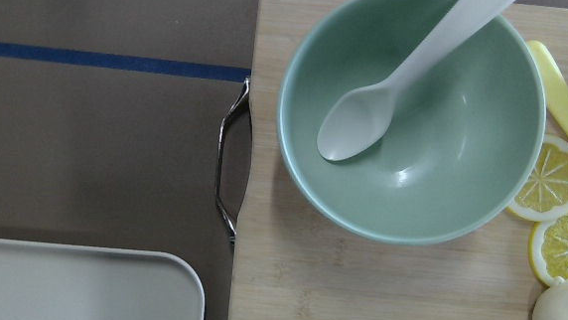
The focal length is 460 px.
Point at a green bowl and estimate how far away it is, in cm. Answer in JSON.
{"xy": [455, 156], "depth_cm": 27.6}
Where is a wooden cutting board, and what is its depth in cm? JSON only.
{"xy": [311, 280], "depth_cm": 31.5}
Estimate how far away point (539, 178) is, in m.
0.31
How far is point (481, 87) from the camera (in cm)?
26.2
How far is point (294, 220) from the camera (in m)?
0.31
